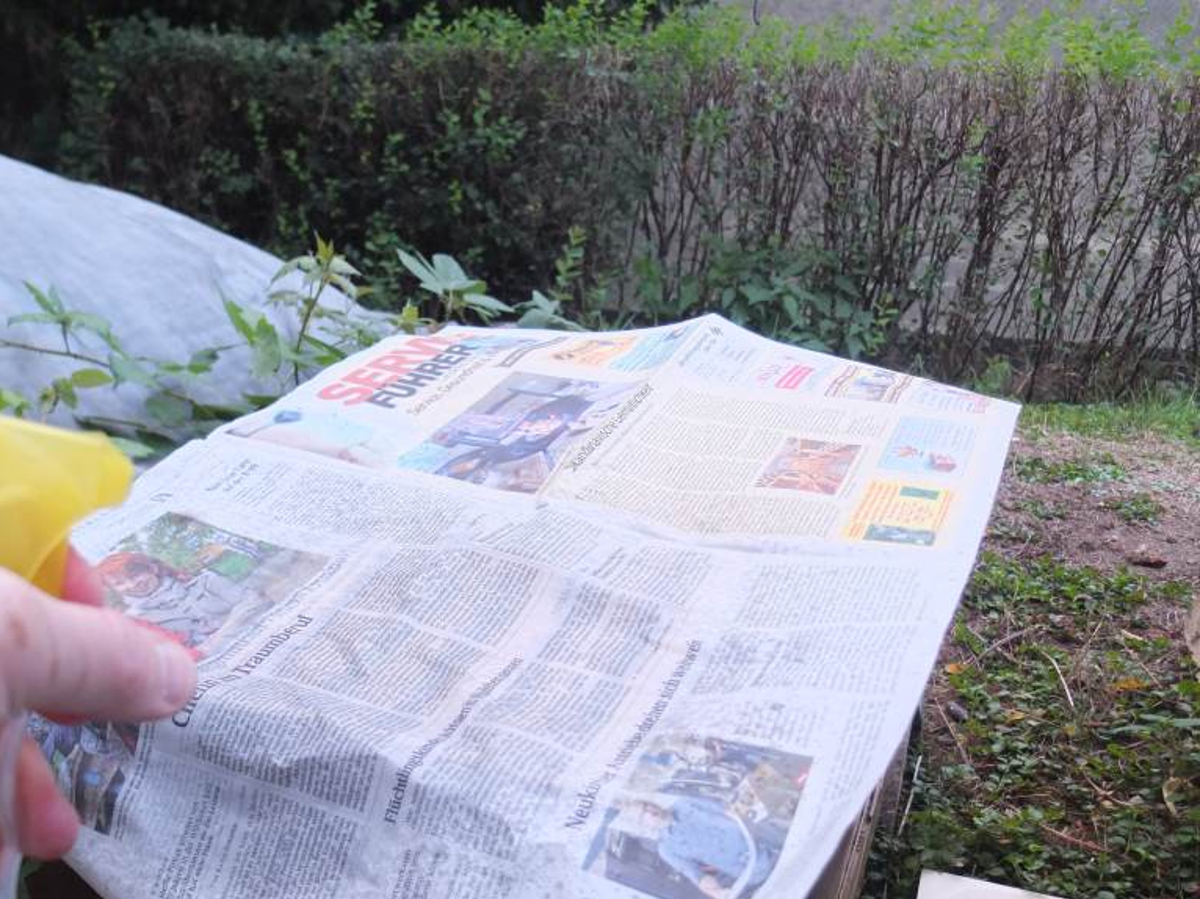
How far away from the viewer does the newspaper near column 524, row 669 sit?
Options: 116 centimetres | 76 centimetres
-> 76 centimetres
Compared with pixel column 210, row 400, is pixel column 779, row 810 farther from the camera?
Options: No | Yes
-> No
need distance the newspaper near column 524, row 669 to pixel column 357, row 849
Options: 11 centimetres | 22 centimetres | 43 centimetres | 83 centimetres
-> 11 centimetres
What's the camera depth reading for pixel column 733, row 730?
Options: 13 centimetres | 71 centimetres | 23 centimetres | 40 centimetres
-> 71 centimetres
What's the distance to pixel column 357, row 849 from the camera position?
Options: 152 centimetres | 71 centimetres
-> 71 centimetres
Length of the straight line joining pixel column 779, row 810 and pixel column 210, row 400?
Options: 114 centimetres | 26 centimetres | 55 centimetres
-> 55 centimetres
